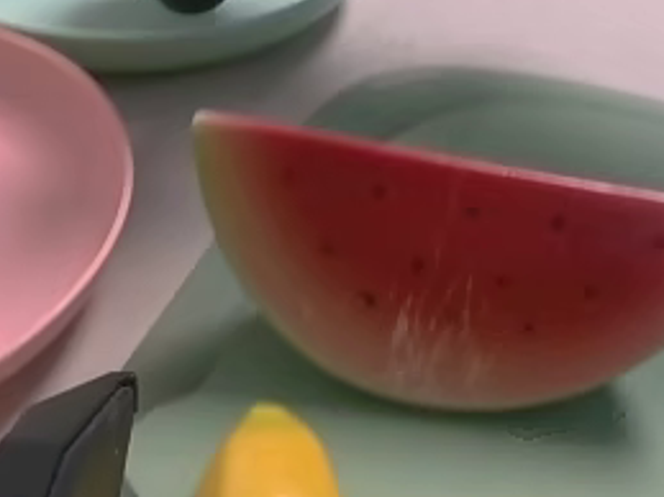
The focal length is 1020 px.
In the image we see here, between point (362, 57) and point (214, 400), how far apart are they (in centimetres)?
18.4

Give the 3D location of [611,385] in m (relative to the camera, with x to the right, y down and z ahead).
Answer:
(0.076, 0.037, 0.272)

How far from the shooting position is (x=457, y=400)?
0.828ft

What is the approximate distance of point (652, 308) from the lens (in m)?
0.23

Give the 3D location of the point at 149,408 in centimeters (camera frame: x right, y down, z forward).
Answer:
(-4.7, 4.2, 26.0)

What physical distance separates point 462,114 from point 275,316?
0.494 ft

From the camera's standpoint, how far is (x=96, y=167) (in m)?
0.32

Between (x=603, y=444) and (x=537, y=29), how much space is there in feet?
0.73

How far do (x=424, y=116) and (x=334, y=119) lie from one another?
0.105 feet

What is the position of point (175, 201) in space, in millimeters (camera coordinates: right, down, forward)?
(-50, -15, 331)

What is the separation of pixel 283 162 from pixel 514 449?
0.308ft

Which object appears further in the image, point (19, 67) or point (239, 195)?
point (19, 67)

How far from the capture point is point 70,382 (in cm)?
26.8

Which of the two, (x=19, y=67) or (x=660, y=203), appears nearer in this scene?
(x=660, y=203)

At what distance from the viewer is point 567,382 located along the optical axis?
0.815 feet

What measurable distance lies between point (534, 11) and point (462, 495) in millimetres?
259

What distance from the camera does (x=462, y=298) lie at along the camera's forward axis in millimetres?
235

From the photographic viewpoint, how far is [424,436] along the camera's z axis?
0.26 meters

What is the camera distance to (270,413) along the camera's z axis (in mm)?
232

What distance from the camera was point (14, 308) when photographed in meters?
0.28

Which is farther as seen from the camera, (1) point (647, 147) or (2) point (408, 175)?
(1) point (647, 147)
